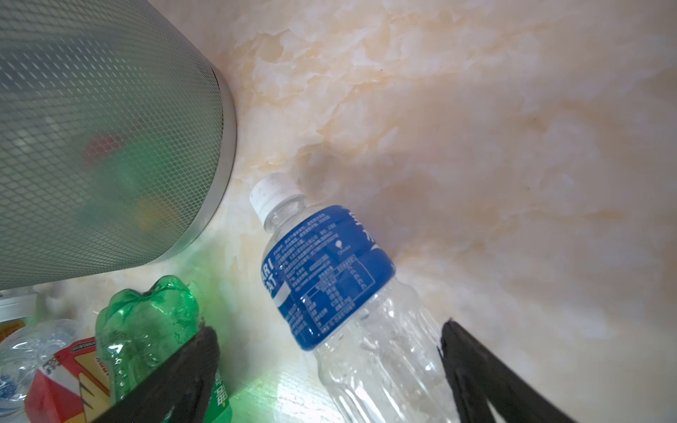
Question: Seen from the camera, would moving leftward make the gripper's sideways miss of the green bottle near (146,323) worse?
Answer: no

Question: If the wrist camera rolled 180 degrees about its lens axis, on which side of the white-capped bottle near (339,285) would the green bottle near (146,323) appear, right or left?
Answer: right

